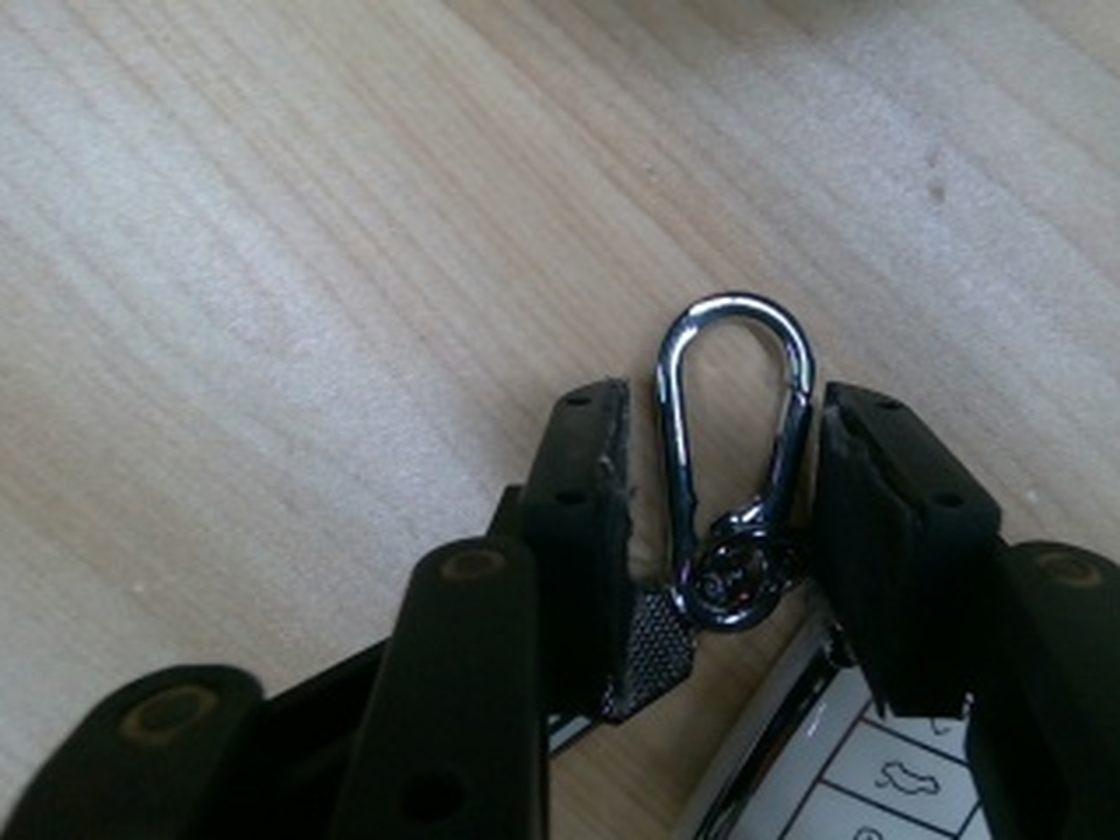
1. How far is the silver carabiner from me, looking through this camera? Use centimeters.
Approx. 9.4 cm.
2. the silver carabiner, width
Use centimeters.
Approx. 1.9 cm.
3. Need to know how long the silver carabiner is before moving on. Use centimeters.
Approx. 4.4 cm.
